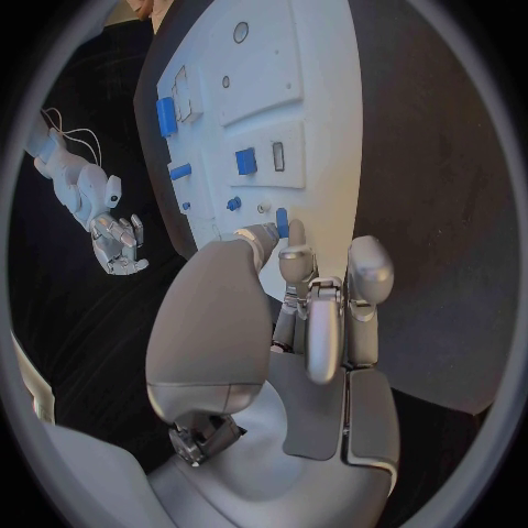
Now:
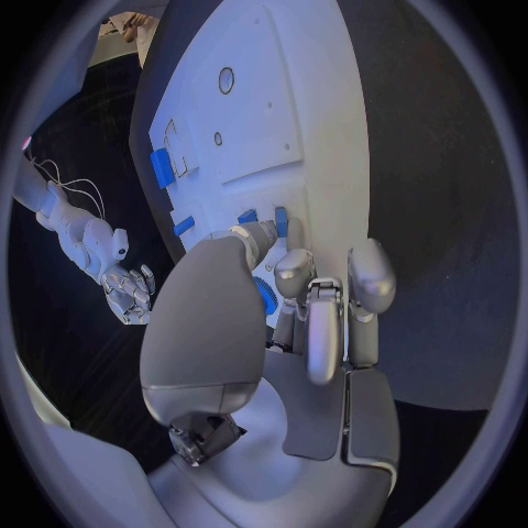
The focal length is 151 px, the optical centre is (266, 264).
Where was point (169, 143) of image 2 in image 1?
[177, 90]
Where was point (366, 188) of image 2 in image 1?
[361, 127]
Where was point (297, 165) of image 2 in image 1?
[297, 103]
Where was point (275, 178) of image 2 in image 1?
[275, 117]
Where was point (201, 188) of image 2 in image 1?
[202, 134]
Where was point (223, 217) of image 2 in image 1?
[221, 159]
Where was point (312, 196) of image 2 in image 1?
[309, 133]
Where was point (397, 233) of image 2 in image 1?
[391, 176]
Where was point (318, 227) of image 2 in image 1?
[313, 165]
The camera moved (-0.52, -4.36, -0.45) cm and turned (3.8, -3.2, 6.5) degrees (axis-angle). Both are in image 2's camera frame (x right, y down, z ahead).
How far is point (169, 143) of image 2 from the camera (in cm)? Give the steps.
Match in image 1: (177, 90)
Lens distortion: too large to triangulate
Depth ≈ 17.6 cm
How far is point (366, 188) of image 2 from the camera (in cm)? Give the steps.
Match in image 1: (361, 127)
Lens distortion: too large to triangulate
Depth ≈ 9.2 cm
